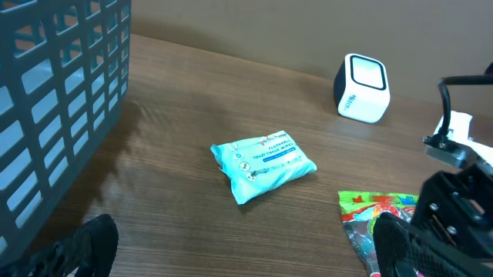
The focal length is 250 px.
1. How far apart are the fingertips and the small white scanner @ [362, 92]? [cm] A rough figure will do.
44 cm.
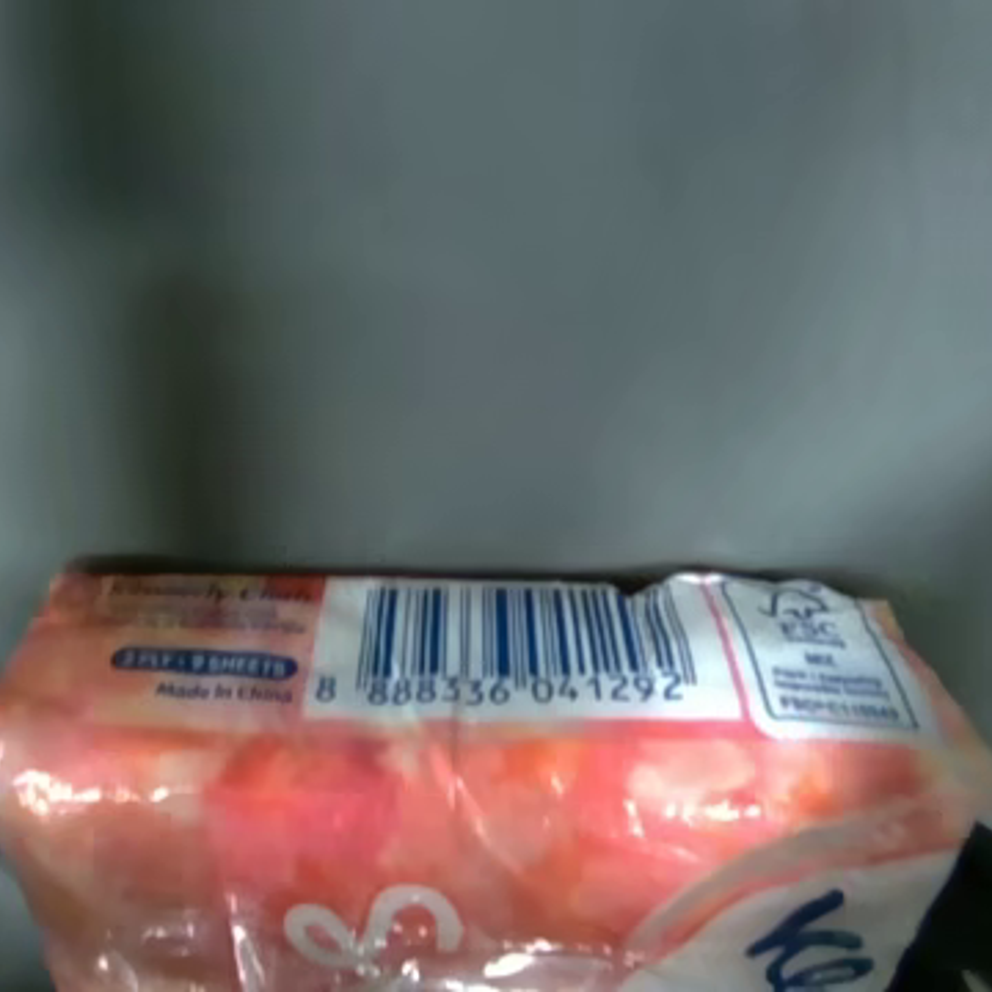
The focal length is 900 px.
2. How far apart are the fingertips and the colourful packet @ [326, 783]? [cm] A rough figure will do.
4 cm.
